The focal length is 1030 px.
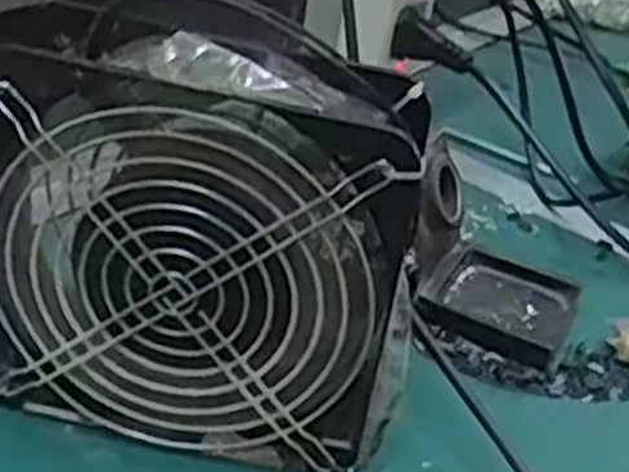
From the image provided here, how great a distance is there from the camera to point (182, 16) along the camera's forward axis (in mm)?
368

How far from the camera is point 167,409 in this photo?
390 millimetres

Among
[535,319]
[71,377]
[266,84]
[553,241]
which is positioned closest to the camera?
[266,84]

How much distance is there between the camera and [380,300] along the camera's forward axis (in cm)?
35.3

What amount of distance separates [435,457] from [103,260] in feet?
0.517

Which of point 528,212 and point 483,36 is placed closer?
point 528,212

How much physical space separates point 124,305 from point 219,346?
0.037 metres

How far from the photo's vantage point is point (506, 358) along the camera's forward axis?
470 millimetres

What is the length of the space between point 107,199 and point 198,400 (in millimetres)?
86

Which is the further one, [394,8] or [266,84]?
[394,8]

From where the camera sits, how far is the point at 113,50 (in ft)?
1.223

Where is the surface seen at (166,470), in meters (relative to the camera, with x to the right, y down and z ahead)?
(-0.055, 0.088, 0.389)

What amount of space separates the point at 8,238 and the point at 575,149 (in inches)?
15.90

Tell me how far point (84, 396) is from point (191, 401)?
0.043 m

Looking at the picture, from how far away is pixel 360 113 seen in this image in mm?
367

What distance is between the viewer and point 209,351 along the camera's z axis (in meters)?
0.370

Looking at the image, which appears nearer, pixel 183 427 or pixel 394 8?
pixel 183 427

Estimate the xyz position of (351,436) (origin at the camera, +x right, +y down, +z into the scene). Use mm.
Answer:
(14, 76, 389)

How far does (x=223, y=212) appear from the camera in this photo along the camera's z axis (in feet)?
1.132

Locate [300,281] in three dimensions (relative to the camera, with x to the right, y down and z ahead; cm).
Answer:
(-0.5, 1.5, 35.2)

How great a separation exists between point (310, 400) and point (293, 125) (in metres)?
0.105

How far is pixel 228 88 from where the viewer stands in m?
0.326

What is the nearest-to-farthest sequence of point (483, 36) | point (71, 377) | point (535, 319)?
point (71, 377) < point (535, 319) < point (483, 36)
